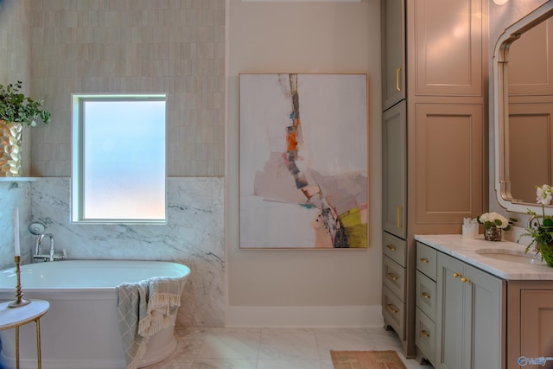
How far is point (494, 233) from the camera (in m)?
2.014
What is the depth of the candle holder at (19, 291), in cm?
189.9
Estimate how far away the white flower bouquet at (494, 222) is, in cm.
199.7
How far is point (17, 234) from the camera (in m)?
1.876
